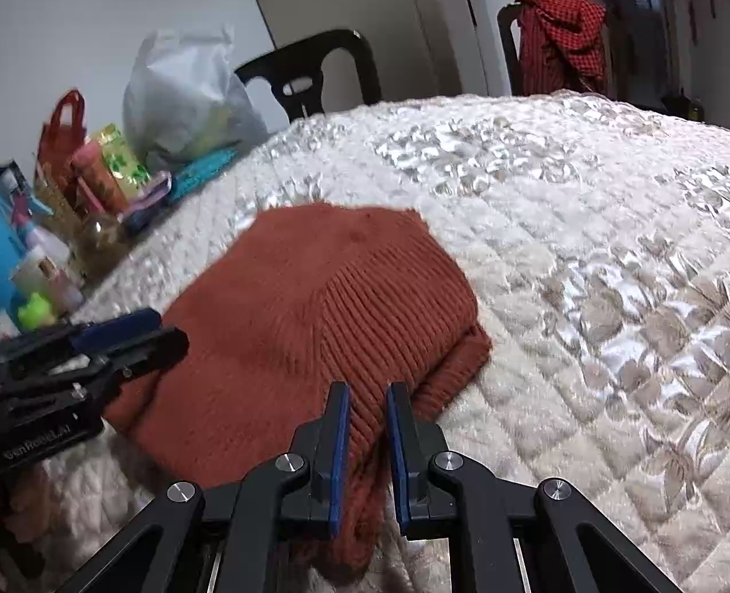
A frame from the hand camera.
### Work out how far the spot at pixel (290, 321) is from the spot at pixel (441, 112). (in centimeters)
42.9 cm

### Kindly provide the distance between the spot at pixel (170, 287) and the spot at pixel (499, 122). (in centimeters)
41.5 cm

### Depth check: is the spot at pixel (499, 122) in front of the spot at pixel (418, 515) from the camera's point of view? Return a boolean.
False

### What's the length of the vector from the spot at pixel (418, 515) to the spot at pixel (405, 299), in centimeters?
10.3 cm

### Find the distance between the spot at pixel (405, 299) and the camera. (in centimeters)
15.5 cm

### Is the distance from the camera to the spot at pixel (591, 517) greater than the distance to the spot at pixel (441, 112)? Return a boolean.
False

